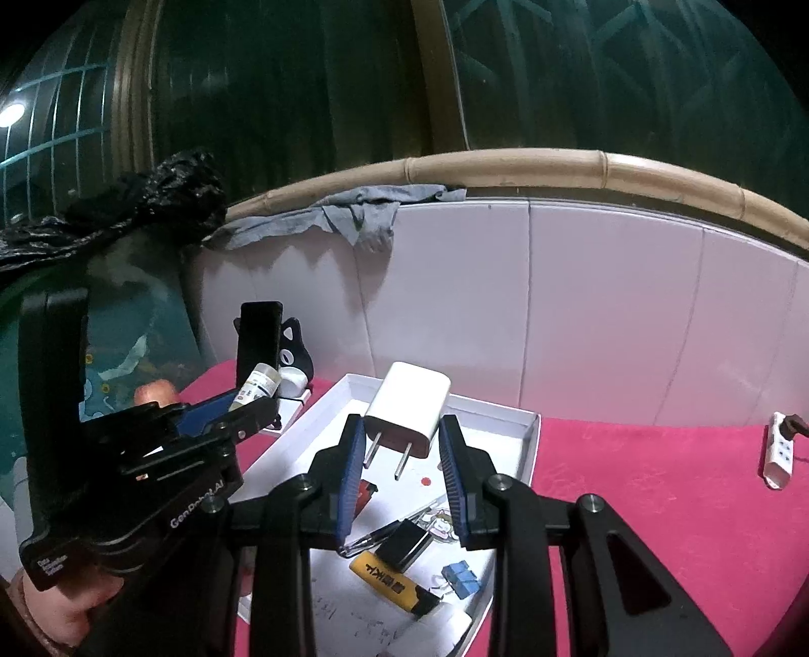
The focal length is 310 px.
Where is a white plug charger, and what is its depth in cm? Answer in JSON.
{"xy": [410, 400], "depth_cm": 11.9}
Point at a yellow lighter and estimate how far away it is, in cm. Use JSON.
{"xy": [395, 581], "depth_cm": 19.3}
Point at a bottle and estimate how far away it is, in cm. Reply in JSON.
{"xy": [261, 384], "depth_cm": 18.3}
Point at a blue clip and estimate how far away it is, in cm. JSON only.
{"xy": [460, 579], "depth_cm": 19.0}
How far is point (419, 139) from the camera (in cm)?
38.6
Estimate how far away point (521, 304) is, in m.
0.307
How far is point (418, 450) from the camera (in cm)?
12.2
